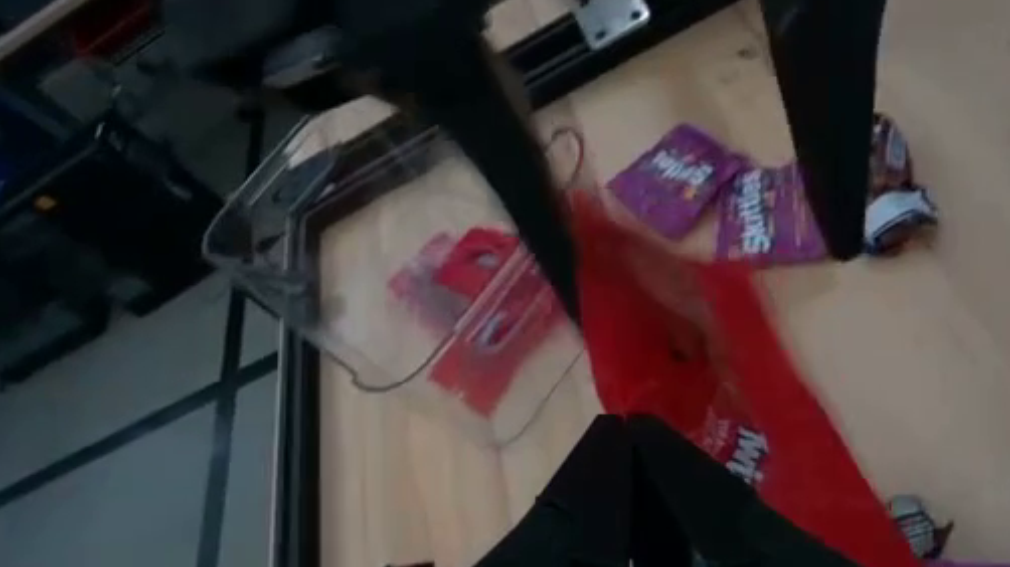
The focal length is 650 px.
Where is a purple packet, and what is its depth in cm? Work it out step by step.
Pixel: (664, 187)
Opposite edges: (639, 219), (709, 138)
Span in pixels = sqrt((709 - 639)**2 + (219 - 138)**2) = 107 px
Real span ~ 7.0 cm
Depth = focal length * real span / span in pixels = 650 * 7.0 / 107 = 42.5 cm
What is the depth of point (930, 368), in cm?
30.3
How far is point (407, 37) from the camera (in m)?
0.122
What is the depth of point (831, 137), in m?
0.128
